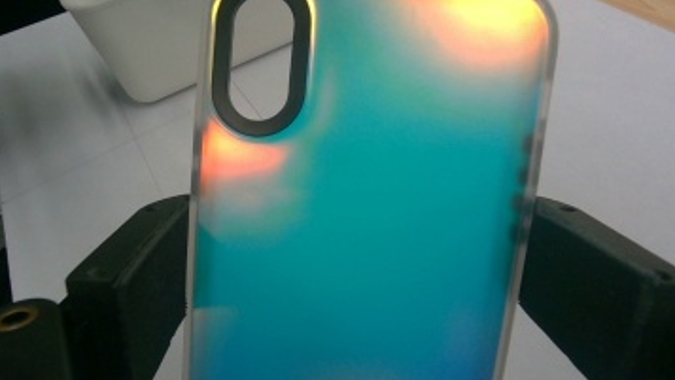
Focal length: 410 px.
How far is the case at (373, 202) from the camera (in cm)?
7.7
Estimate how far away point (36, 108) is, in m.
0.364
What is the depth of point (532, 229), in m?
0.080
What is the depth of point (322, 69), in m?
0.074
